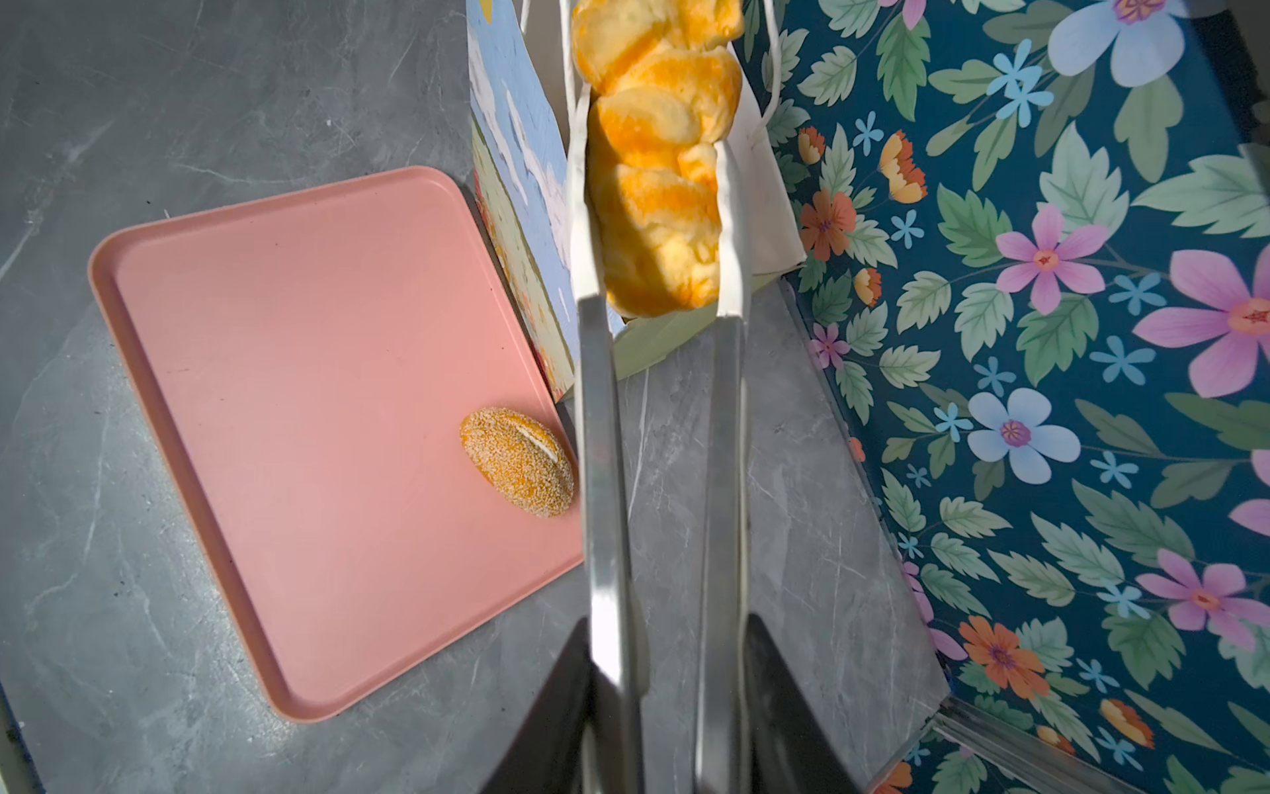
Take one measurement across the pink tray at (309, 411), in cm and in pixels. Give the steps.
Actual size ≈ 38.7 cm
Edges: (259, 200), (450, 642)
Size in the image = √((450 - 259)² + (642 - 200)²) = 482 px
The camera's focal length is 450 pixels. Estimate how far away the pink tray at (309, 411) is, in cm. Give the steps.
Distance from the camera = focal length × actual size / size in the image = 450 × 38.7 / 482 = 36.1 cm
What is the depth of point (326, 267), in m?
0.39
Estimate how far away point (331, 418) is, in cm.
37.4
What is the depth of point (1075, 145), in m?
0.32
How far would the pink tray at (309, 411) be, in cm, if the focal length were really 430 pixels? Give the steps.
Distance from the camera = focal length × actual size / size in the image = 430 × 38.7 / 482 = 34.5 cm
